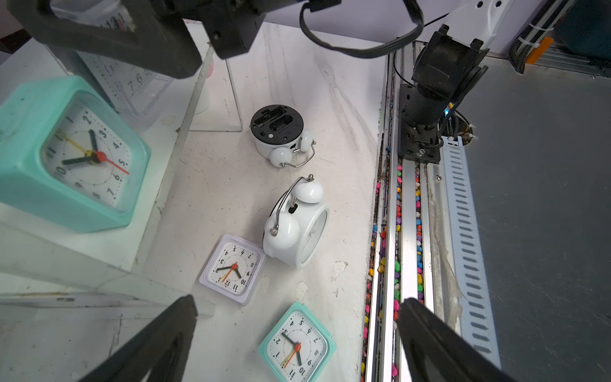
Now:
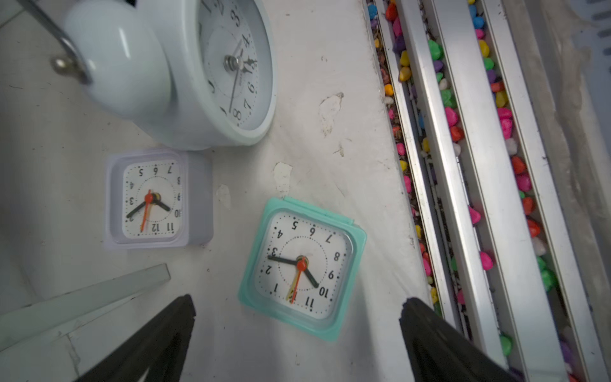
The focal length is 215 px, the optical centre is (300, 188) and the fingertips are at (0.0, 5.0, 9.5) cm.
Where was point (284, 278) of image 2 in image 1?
[284, 350]
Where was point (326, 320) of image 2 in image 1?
out of view
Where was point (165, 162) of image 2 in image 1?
[249, 251]
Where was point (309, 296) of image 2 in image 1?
[293, 369]
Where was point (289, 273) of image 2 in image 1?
[288, 349]
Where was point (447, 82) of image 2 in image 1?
[399, 286]
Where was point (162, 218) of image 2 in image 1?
[233, 280]
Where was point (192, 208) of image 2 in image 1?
[253, 285]
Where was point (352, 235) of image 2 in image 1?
[329, 344]
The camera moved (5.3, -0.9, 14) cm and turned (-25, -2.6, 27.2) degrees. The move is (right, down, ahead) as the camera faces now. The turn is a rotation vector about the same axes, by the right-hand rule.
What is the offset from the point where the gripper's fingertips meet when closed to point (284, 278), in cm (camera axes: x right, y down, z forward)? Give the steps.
Match in image 1: (284, 350)
Lens distortion: small, but non-square pixels can throw off triangulation
Estimated depth ≈ 12.7 cm
Right of the camera ≈ -1.0 cm
Down from the camera ≈ 5.0 cm
From the fingertips = (right, down, depth) - fingertips = (-1.0, 5.0, 12.7) - (0.0, 5.0, 9.5) = (-1.0, 0.0, 3.2) cm
Between the fingers? no
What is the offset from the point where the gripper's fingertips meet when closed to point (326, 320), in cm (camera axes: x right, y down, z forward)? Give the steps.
Match in image 1: out of view, so can't triangulate
Estimated depth ≈ 12.1 cm
Right of the camera ≈ 1.4 cm
Down from the camera ≈ 7.0 cm
From the fingertips = (right, down, depth) - fingertips = (1.4, 7.0, 12.1) - (0.0, 5.0, 9.5) = (1.4, 2.0, 2.6) cm
Between the fingers? no
